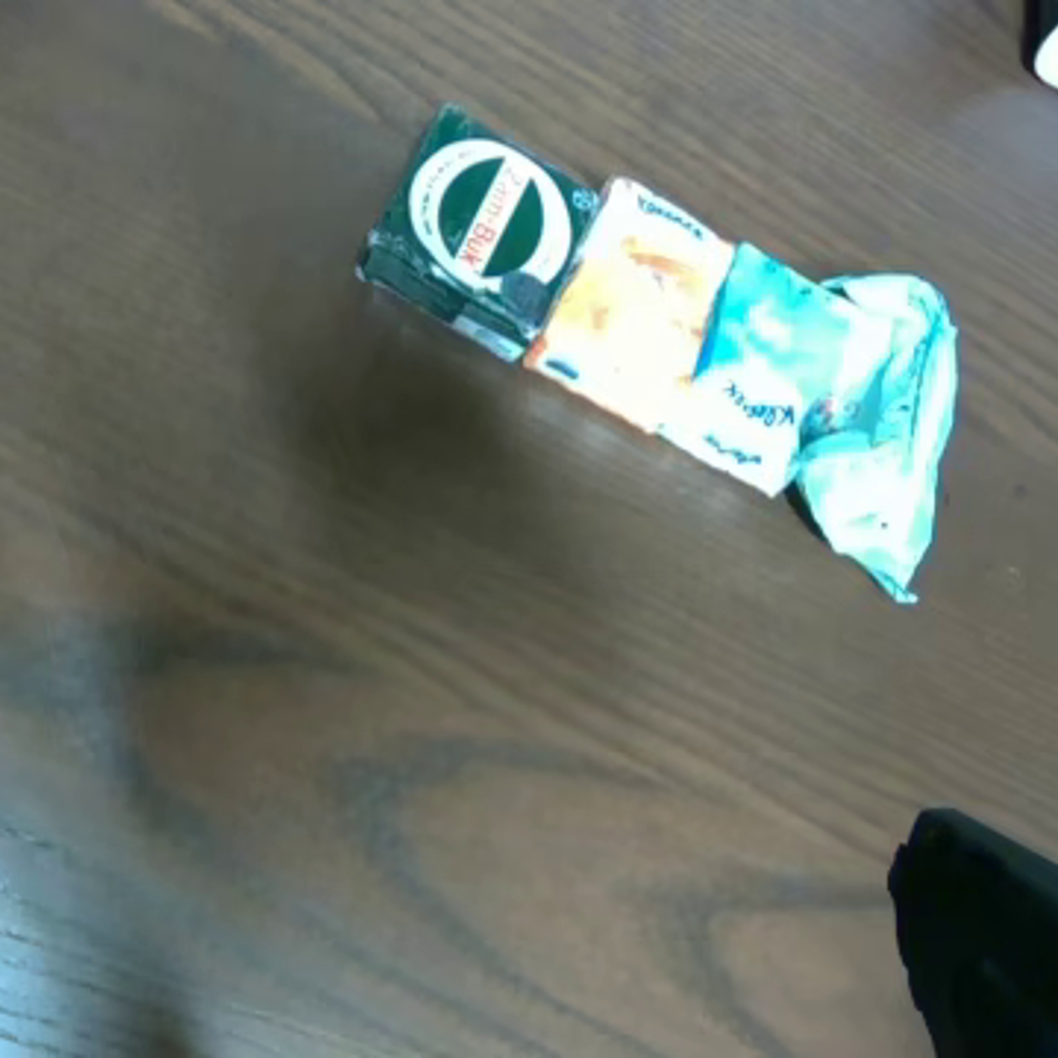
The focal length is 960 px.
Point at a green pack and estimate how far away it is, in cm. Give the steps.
Position in the image: (468, 251)
Edges: (399, 186), (563, 279)
Size in the image = sqrt((563 - 399)**2 + (279 - 186)**2) = 189 px
Actual size ~ 6.0 cm
Distance = focal length * actual size / size in the image = 960 * 6.0 / 189 = 30.5 cm
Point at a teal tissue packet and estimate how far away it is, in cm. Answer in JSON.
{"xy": [821, 407], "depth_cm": 32.1}
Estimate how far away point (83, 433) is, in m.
0.28
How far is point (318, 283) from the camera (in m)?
0.31
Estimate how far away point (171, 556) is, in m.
0.28
